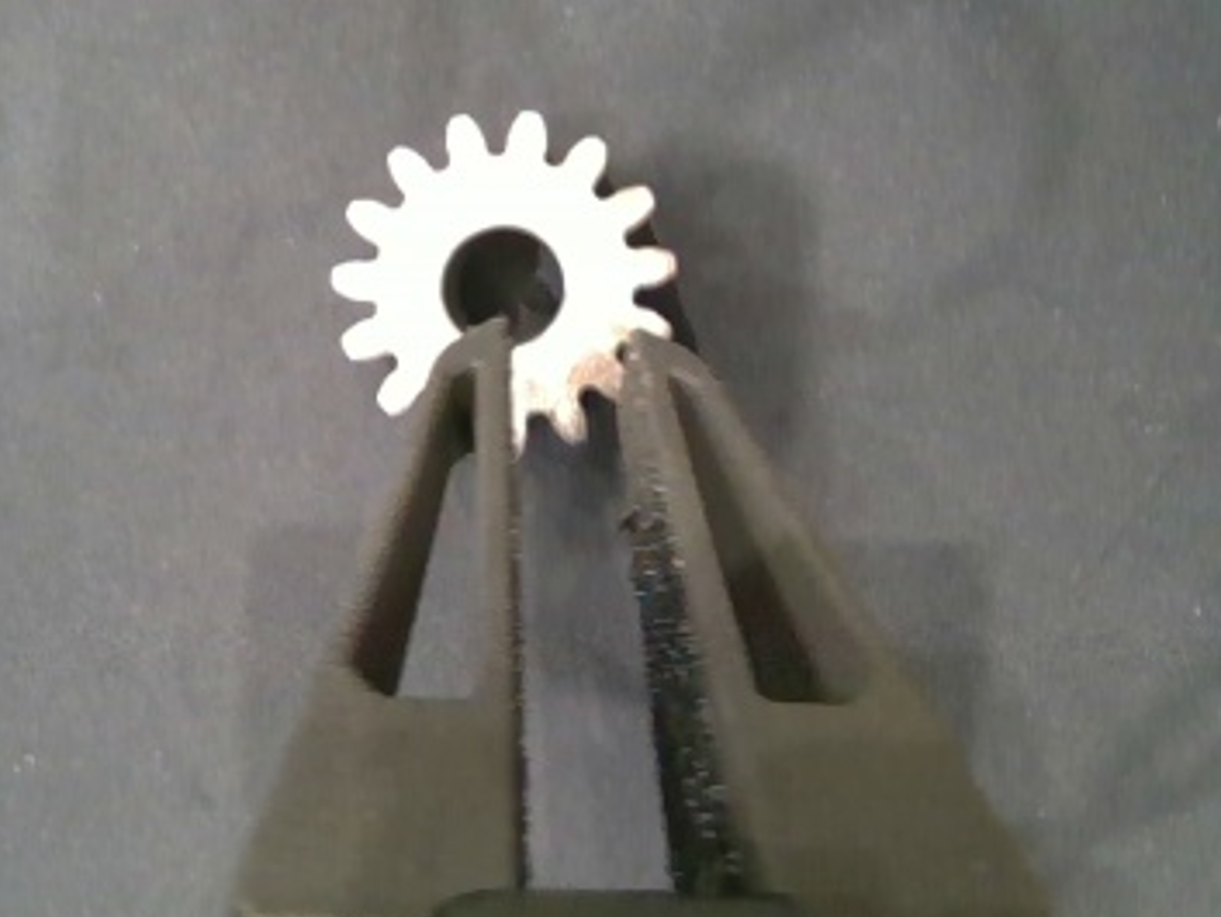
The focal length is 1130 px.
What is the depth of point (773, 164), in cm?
16.1
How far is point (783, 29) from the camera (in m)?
0.158
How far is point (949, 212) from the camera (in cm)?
16.0
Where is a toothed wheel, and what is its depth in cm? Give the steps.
Position in the image: (510, 205)
Edges: (362, 235), (662, 318)
Size in pixels = sqrt((662 - 362)^2 + (318 - 235)^2) = 311 px
Physical size: about 3.9 cm
Depth = focal length * physical size / size in pixels = 1130 * 3.9 / 311 = 14.2 cm
